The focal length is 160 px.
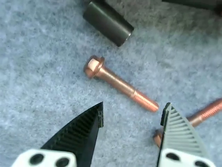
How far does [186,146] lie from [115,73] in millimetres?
74

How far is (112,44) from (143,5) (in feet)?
0.117

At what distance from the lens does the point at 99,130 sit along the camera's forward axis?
15.5 centimetres

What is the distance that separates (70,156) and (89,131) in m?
0.026

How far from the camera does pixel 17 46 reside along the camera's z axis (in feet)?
0.409

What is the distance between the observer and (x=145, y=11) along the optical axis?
0.116 m

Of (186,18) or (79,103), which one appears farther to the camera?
(79,103)

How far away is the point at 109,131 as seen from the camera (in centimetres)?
15.5

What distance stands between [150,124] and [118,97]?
43mm

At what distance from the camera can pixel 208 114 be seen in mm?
140

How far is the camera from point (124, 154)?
167 mm

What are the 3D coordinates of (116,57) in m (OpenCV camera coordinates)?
(0.004, -0.021, 0.128)

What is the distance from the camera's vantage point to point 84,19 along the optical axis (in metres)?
0.118

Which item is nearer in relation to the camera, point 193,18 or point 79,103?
point 193,18

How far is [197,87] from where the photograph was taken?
0.453 ft

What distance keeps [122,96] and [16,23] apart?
0.335 feet

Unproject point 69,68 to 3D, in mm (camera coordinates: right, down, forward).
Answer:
(-35, -12, 131)

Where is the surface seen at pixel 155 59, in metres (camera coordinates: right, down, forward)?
(0.037, -0.020, 0.129)

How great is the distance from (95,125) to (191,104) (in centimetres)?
9.2

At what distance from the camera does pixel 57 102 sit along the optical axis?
14.3 centimetres
